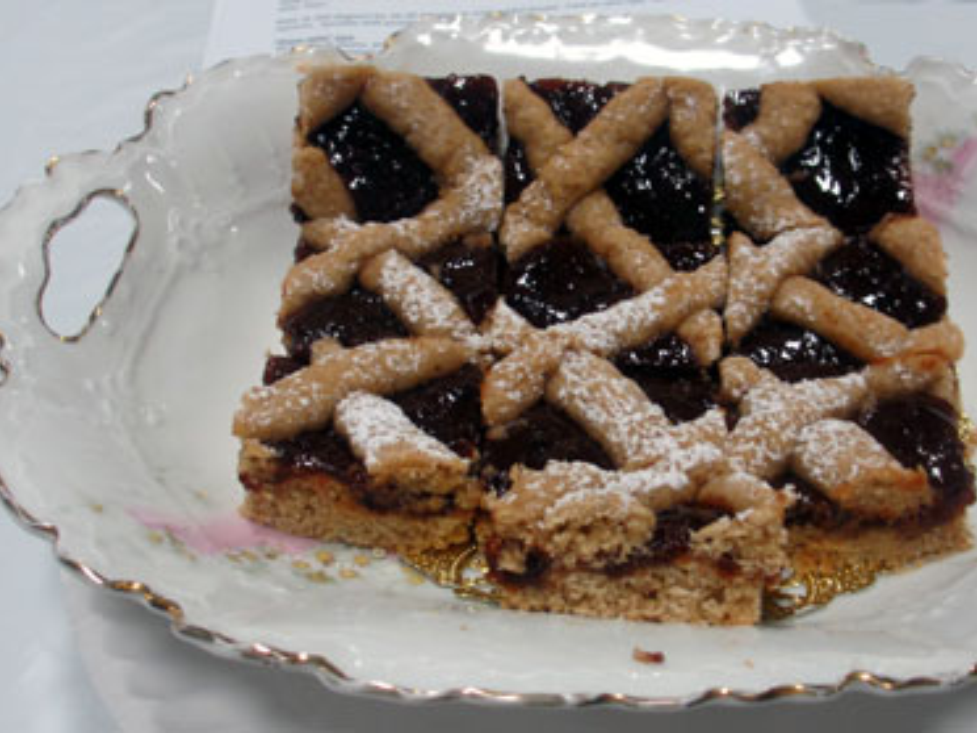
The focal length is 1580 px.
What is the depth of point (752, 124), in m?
0.45
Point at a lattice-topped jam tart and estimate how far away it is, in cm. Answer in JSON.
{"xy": [613, 340], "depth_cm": 41.0}
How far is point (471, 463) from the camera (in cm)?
39.1
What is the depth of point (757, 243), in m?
0.44
